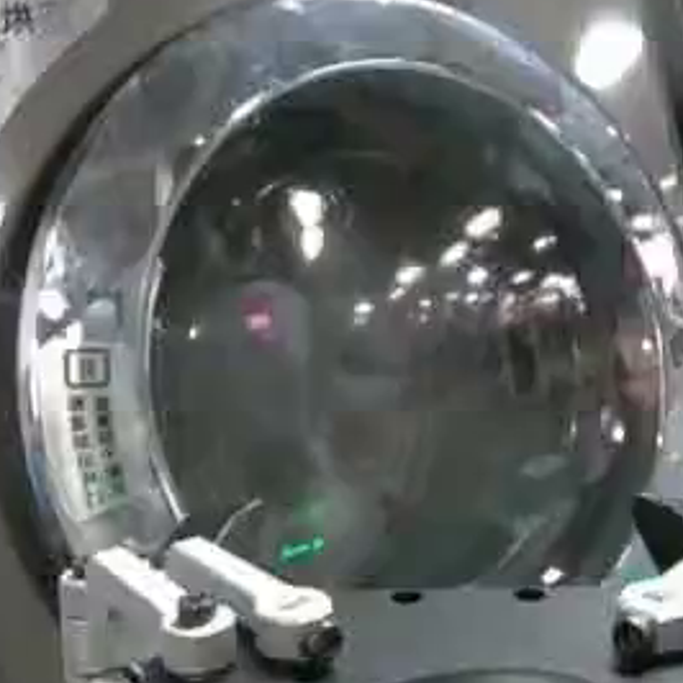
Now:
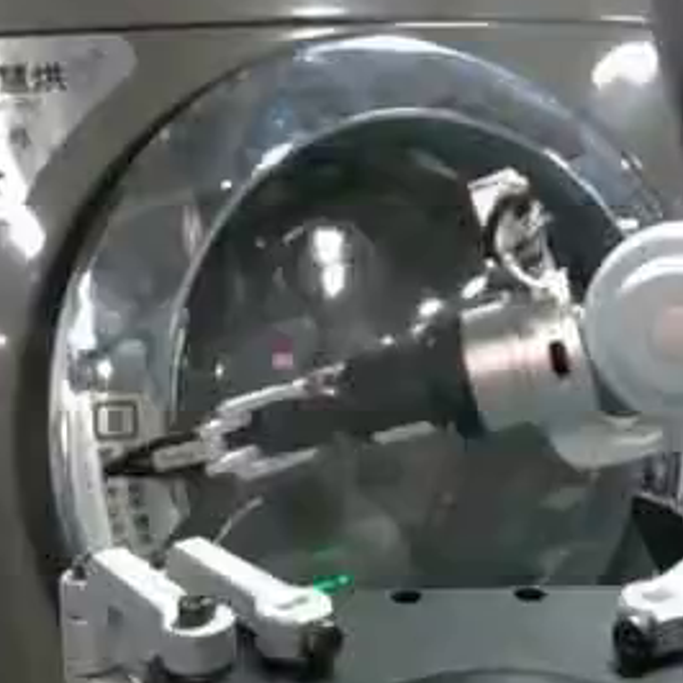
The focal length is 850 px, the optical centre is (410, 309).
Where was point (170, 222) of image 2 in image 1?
[143, 172]
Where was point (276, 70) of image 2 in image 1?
[253, 17]
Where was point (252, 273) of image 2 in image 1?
[228, 231]
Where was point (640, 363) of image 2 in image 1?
moved
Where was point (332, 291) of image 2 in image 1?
[311, 252]
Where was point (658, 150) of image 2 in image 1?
[640, 112]
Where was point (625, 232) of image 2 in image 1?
[609, 201]
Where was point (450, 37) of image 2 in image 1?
out of view
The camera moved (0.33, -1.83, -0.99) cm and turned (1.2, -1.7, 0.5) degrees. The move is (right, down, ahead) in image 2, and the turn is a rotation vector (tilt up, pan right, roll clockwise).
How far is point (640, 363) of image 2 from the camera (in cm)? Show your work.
Match in image 1: it moved, so can't triangulate
Depth by eye: about 38.2 cm
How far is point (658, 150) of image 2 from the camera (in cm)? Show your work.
Match in image 1: (640, 112)
Lens distortion: small
Without the rotation = (640, 112) rotated by (-1.2, 1.7, -0.5) degrees = (664, 127)
Disparity in y = 127 - 150 = -23 px
Pixels from centre = 127 - 309 = -182 px
Depth = (focal length * move down - pixels from centre * move ahead) / disparity = (850 * (-1.83) - (-182) * (-0.99)) / (-23) = (-1555.5 - 180.18) / (-23) = -1735.68 / (-23) = 75.5 cm
